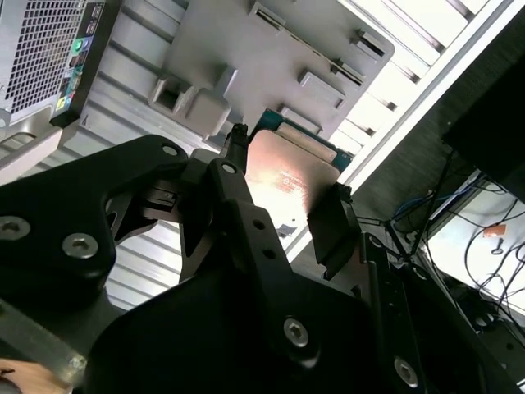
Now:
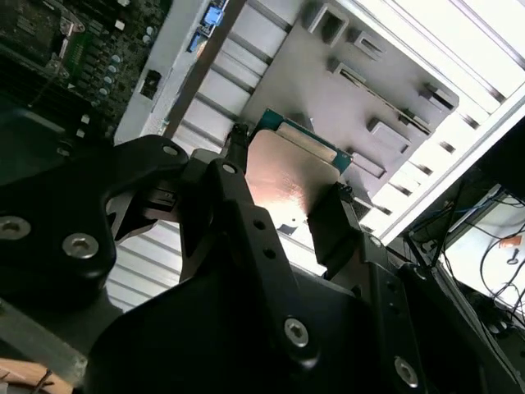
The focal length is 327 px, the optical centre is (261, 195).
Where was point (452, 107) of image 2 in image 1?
[383, 54]
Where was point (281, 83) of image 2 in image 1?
[201, 30]
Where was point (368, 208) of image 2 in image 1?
hidden
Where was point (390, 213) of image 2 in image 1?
hidden
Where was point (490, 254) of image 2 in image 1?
[475, 244]
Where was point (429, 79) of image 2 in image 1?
[360, 24]
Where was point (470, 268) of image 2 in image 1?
[454, 258]
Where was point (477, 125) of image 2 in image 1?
[417, 79]
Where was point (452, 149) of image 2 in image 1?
[394, 107]
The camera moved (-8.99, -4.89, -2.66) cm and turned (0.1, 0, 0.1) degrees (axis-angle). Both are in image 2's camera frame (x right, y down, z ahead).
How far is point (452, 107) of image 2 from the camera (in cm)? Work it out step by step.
Same point in image 1: (383, 54)
Lens distortion: small
With the camera's turn undone = (383, 54) rotated by (-0.1, 0, -0.1) degrees = (383, 54)
Parallax in x = 383 - 452 = -69 px
Pixels from centre = 383 - 261 = 122 px
Depth = (focal length × move right - pixels from centre × move ahead) / parallax = (327 × (-8.99) - 122 × (-2.66)) / (-69) = (-2939.73 - (-324.52)) / (-69) = -2615.21 / (-69) = 37.9 cm
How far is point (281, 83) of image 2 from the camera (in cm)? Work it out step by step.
Same point in image 1: (201, 30)
Lens distortion: small
With the camera's turn undone = (201, 30) rotated by (-0.1, 0, -0.1) degrees = (201, 31)
Parallax in x = 201 - 281 = -80 px
Pixels from centre = 201 - 261 = -60 px
Depth = (focal length × move right - pixels from centre × move ahead) / parallax = (327 × (-8.99) - (-60) × (-2.66)) / (-80) = (-2939.73 - 159.6) / (-80) = -3099.33 / (-80) = 38.7 cm
